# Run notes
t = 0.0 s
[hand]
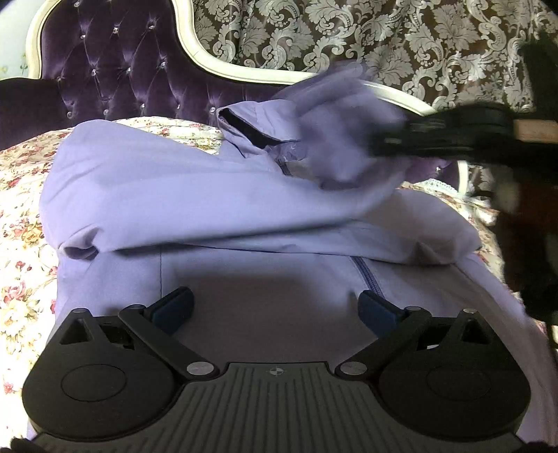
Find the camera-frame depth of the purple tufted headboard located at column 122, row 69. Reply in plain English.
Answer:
In this image, the depth of the purple tufted headboard located at column 122, row 69 is roughly 45.4 centimetres.
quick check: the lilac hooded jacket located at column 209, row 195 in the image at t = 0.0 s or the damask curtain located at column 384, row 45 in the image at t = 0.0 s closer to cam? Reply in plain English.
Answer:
In the comparison between the lilac hooded jacket located at column 209, row 195 in the image at t = 0.0 s and the damask curtain located at column 384, row 45 in the image at t = 0.0 s, the closer to the camera is the lilac hooded jacket.
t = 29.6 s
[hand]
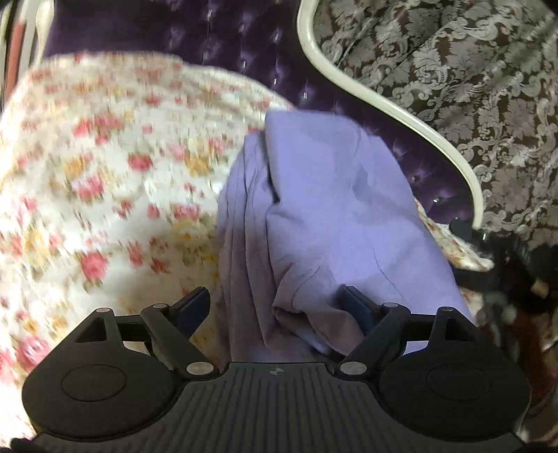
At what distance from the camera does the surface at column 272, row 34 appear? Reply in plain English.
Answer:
The picture puts the surface at column 272, row 34 at a depth of 53.1 centimetres.
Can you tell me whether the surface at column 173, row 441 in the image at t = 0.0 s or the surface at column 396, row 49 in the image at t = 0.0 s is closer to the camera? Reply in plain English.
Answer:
Between the surface at column 173, row 441 in the image at t = 0.0 s and the surface at column 396, row 49 in the image at t = 0.0 s, the one closer to the camera is the surface at column 173, row 441 in the image at t = 0.0 s.
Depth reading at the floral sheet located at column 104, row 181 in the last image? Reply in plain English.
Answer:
The floral sheet located at column 104, row 181 in the last image sits 19.0 centimetres from the camera.
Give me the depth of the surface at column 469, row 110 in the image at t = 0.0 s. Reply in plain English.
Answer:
Measured from the camera, the surface at column 469, row 110 in the image at t = 0.0 s is 8.5 centimetres away.
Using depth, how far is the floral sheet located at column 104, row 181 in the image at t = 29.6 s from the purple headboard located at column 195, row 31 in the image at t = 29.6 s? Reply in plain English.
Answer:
distance from the floral sheet located at column 104, row 181 in the image at t = 29.6 s to the purple headboard located at column 195, row 31 in the image at t = 29.6 s is roughly 57.0 centimetres
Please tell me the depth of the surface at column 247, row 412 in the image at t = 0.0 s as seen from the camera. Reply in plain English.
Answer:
The distance between the lens and the surface at column 247, row 412 in the image at t = 0.0 s is 4.5 centimetres.
